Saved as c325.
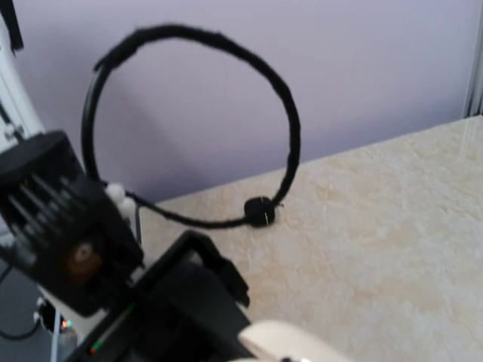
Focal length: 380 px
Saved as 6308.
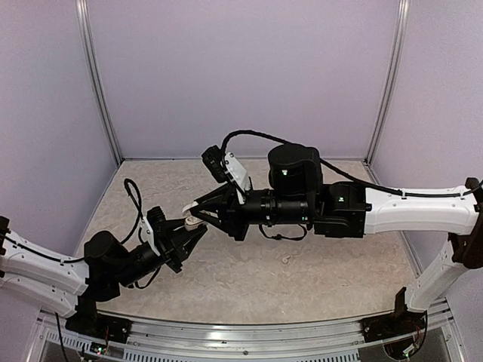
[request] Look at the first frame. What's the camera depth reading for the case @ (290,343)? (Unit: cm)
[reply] ~10.9 cm
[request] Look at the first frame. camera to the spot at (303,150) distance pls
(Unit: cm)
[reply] ~72.4 cm
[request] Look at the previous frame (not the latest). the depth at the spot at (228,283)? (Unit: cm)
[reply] ~19.9 cm
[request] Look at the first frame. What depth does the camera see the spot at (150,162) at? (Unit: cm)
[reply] ~65.5 cm
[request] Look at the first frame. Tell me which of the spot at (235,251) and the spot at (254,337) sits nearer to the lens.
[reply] the spot at (254,337)
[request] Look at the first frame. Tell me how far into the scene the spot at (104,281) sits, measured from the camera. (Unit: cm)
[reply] ~12.8 cm
